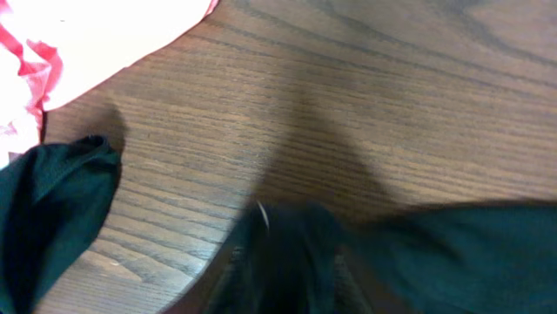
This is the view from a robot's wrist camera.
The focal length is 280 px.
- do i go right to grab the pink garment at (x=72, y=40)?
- no
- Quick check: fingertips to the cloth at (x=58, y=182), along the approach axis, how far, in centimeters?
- 8.3 cm
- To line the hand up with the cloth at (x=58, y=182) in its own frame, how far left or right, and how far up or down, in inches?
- left 5.6 in / down 0.8 in
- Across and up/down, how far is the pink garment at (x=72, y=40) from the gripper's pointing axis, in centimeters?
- left 16.2 cm / up 5.8 cm
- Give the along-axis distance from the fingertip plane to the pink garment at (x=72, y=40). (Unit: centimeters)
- 16.5 cm
